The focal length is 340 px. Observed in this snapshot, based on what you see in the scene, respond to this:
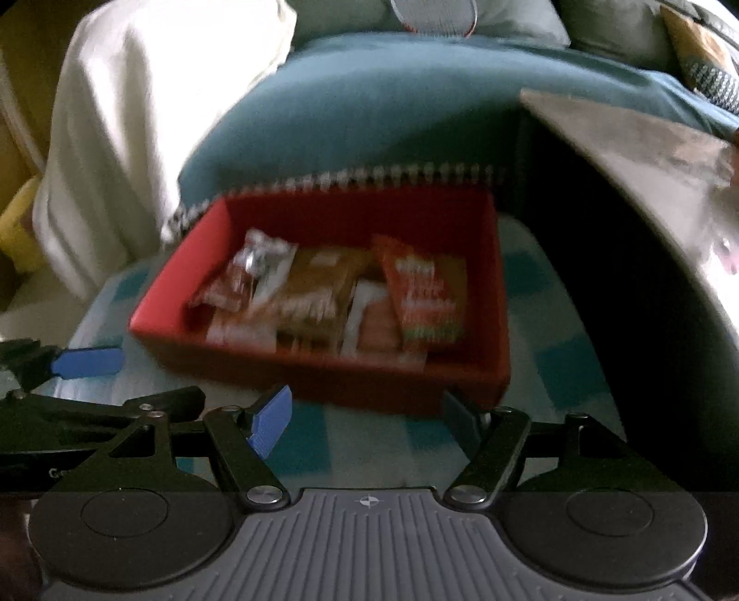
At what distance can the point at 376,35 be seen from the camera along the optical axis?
1.819 ft

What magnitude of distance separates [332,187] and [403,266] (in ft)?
0.36

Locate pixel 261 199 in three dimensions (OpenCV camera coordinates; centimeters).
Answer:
(-11.0, -11.5, 33.2)

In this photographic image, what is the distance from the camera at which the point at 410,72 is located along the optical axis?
0.975 feet

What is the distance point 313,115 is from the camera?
29.4 centimetres

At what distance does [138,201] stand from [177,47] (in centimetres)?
19.4

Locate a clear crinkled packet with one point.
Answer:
(252, 273)

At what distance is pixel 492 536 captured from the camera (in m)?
0.04

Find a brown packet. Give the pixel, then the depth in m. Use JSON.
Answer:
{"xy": [319, 287], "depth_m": 0.284}

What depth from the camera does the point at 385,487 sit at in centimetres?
20.7

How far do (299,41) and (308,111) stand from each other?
1.701 feet

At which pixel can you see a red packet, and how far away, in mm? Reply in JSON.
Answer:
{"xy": [425, 301], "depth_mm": 272}

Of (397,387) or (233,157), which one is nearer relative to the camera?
(397,387)

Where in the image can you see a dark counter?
(647, 134)

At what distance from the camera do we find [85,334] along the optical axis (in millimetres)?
324

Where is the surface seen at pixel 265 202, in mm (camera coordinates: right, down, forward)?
(-106, -112, 334)

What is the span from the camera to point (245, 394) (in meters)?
0.26

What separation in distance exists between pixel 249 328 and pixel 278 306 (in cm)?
3.0

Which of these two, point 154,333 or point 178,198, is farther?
point 178,198

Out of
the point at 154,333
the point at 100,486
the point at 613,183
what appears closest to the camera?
the point at 100,486

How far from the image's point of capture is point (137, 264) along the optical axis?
0.40 metres
